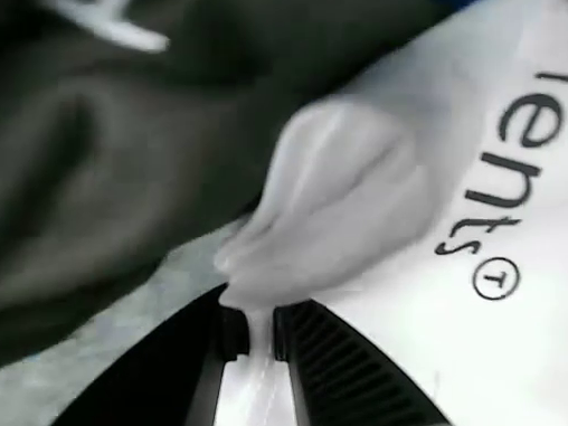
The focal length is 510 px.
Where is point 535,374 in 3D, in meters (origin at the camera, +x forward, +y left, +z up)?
(0.142, -0.069, -0.045)

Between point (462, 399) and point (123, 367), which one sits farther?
point (462, 399)

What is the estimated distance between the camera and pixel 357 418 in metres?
0.084

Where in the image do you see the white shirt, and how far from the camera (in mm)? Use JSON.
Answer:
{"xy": [516, 265], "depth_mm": 135}

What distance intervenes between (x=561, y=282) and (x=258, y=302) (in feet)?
0.263

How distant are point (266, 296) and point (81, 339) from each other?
2.38 inches

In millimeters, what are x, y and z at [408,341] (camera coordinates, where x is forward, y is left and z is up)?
(137, -33, -35)

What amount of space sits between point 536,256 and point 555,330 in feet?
0.075

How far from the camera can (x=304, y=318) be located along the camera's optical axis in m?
0.117

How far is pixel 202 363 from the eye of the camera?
0.325ft

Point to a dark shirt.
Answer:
(67, 141)

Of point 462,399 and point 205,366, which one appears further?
point 462,399

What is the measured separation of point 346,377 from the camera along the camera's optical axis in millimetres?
95

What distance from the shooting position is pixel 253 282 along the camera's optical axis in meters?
0.129

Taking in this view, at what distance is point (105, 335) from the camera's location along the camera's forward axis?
0.148 m

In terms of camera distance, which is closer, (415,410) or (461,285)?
(415,410)

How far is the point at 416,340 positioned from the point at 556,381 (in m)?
0.042

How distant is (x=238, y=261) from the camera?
4.95 inches

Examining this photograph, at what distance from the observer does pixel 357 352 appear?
10.3 centimetres
